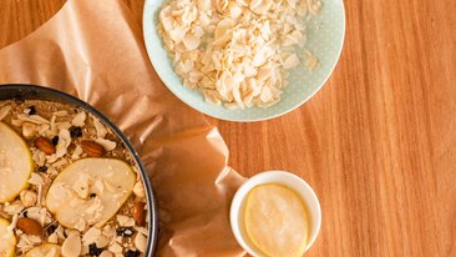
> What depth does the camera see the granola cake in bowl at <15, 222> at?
78.8cm.
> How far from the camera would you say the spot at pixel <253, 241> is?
78.4cm.
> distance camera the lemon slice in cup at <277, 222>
78.3cm.
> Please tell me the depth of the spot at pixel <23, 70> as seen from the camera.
80.0cm.
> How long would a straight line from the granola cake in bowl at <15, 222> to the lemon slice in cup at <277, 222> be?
22.3cm.
